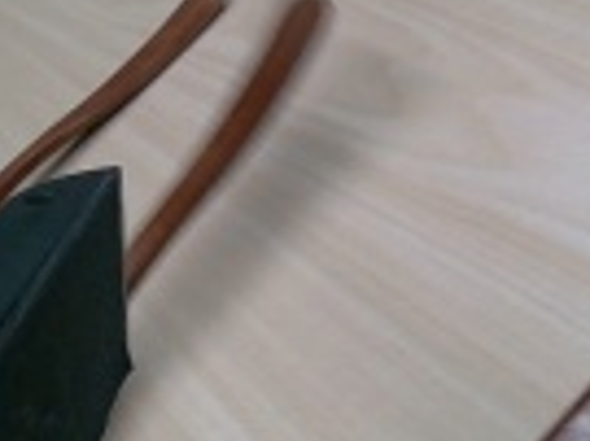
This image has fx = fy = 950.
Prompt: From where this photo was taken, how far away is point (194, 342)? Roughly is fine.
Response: Around 24 centimetres

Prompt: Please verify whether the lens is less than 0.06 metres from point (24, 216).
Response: No

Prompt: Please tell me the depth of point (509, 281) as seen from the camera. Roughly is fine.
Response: Around 21 centimetres

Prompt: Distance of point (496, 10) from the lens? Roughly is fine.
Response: Around 27 centimetres

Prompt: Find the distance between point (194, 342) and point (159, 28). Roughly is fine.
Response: Around 14 centimetres

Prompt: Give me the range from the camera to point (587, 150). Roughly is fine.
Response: Around 22 centimetres

